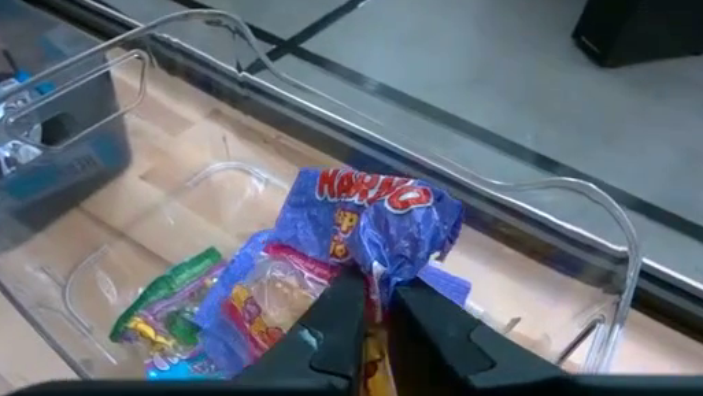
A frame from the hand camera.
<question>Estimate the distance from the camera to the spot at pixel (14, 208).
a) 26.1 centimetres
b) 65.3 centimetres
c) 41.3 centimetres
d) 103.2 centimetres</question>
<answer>a</answer>
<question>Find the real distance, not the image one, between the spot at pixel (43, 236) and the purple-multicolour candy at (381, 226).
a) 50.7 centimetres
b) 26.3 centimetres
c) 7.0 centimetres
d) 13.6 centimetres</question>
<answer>b</answer>
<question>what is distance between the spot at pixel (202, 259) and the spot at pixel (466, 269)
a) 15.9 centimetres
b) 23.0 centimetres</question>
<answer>a</answer>
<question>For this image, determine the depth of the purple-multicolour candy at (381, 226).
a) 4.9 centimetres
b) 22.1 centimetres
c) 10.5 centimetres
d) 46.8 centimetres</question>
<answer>c</answer>
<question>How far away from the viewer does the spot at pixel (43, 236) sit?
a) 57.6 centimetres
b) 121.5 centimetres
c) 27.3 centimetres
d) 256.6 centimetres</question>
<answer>c</answer>
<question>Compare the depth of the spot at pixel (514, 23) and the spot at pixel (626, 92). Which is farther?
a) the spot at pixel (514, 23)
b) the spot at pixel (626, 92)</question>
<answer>a</answer>
